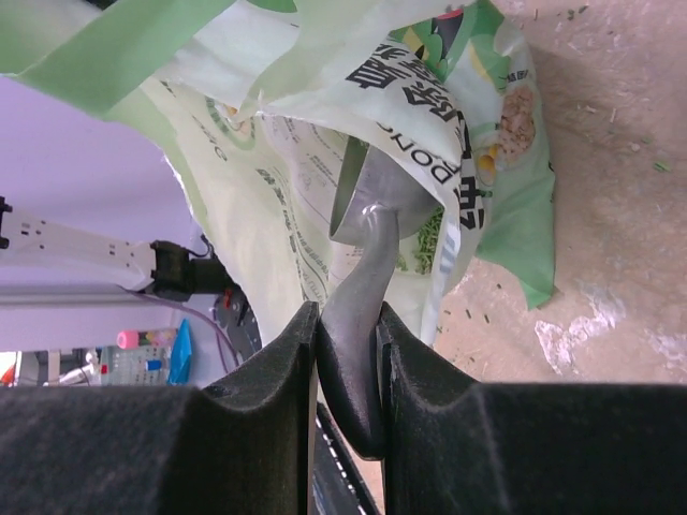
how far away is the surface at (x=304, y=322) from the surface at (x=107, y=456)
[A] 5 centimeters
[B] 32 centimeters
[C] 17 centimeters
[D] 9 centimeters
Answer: D
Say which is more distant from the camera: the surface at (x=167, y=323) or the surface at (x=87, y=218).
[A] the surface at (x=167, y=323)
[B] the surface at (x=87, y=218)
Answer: A
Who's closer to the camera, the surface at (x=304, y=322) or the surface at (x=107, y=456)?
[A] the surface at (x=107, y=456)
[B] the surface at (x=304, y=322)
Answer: A
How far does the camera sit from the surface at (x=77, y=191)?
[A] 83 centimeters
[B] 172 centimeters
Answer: A
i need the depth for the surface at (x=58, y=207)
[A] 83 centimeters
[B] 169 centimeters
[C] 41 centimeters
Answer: A
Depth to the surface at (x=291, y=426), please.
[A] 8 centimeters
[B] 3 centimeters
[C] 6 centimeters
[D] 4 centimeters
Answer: A
